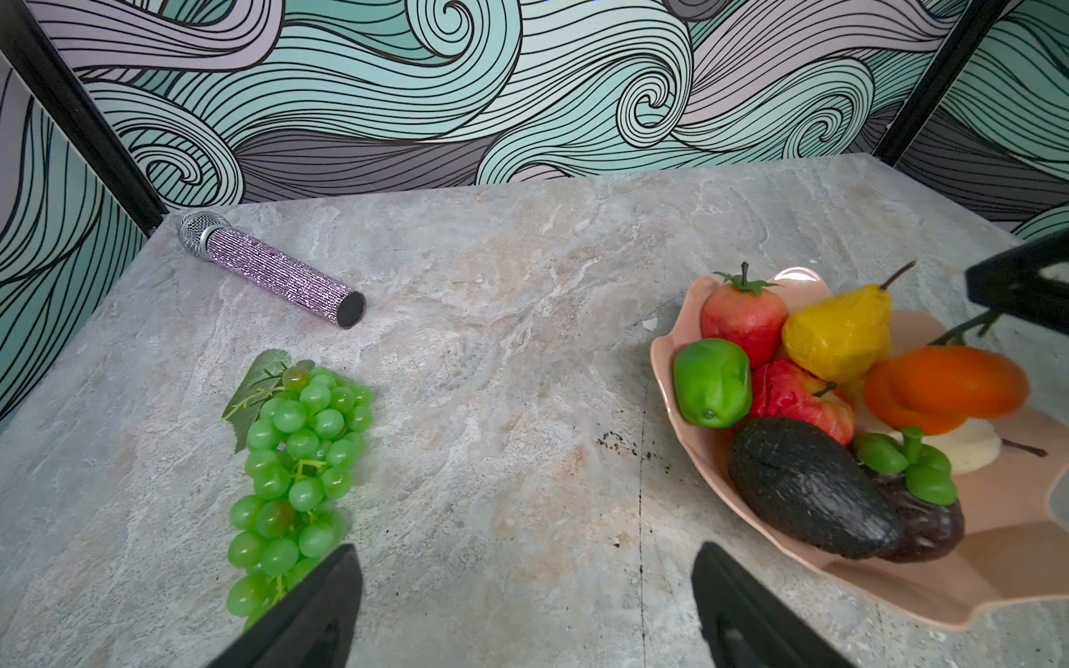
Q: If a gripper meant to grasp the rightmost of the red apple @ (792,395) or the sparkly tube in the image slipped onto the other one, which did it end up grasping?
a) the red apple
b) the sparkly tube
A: b
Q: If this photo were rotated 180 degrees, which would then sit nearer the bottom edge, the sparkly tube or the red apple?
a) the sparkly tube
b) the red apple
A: a
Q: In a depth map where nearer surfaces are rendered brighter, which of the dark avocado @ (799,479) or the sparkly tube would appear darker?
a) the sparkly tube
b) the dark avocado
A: a
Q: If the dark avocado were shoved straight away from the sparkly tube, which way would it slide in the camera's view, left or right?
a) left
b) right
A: b
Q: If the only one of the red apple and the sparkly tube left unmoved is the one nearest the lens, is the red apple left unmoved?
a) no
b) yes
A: b
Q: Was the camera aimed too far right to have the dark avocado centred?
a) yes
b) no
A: b
